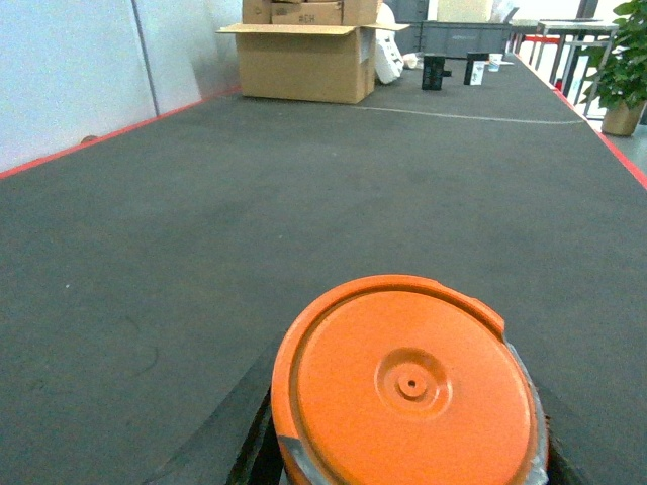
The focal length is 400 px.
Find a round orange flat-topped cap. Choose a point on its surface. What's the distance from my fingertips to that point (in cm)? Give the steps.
Where the fingertips would meet: pixel (364, 340), depth: about 10.1 cm
Round orange flat-topped cap: pixel (400, 386), depth: about 6.6 cm
Ahead = object depth - fingertip depth = 6.6 - 10.1 = -3.5 cm
Right of the fingertips: about 0.3 cm
Down from the fingertips: about 0.0 cm
Total distance = sqrt(ahead^2 + right^2 + down^2) = sqrt((-3.5)^2 + 0.3^2 + 0.0^2) = 3.5 cm
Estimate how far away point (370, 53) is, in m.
1.507
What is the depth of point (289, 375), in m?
0.066
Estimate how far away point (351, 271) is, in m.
0.545
